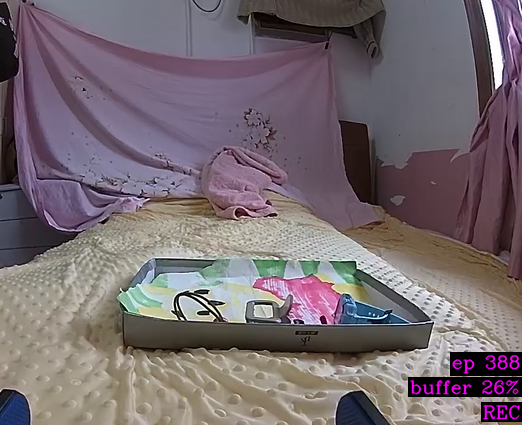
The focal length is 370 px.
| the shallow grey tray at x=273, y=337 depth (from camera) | 34.3 cm |
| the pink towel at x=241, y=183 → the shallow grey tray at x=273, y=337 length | 111.9 cm |
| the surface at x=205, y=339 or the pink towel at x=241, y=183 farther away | the pink towel at x=241, y=183 |
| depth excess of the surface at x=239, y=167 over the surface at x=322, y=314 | 108.9 cm |
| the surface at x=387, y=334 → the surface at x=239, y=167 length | 125.7 cm |
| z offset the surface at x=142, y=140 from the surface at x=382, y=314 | 121.4 cm |
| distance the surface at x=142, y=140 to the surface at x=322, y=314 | 139.2 cm |
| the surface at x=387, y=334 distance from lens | 36.6 cm |
